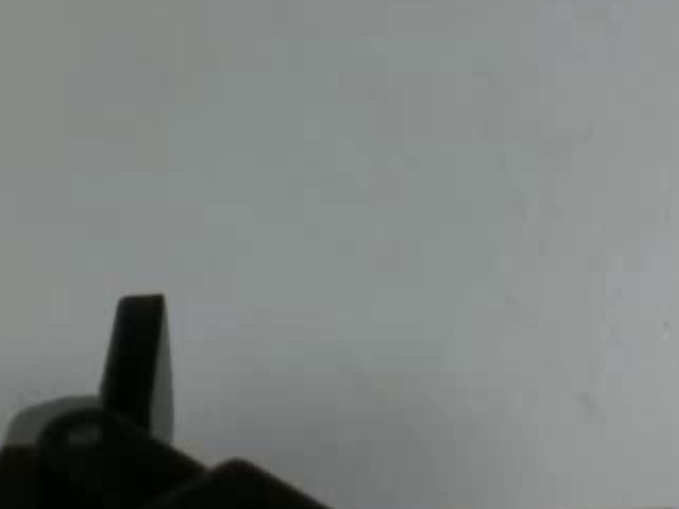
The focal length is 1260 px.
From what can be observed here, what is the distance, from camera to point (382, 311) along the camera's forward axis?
349 mm

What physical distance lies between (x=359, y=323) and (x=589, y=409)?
2.54 inches

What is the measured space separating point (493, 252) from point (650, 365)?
0.165ft

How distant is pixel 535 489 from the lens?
34.7 cm

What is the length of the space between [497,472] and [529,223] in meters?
0.067

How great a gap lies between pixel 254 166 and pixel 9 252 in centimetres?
7.2

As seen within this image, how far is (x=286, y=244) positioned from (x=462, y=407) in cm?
6.4

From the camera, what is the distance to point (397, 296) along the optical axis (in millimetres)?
349

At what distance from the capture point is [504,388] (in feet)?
1.143

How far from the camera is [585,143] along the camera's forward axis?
0.352m

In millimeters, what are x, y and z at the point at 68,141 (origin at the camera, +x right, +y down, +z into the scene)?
(-76, -32, 350)

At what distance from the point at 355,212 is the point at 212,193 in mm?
40

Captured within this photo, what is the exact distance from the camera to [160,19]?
1.160ft

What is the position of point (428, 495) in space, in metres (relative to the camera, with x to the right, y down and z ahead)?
(0.023, 0.064, 0.347)

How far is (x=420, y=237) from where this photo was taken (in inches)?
13.79

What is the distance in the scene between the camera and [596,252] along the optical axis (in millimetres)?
351

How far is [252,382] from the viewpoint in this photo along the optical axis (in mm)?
347

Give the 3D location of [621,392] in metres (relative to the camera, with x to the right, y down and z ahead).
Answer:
(0.074, 0.036, 0.349)
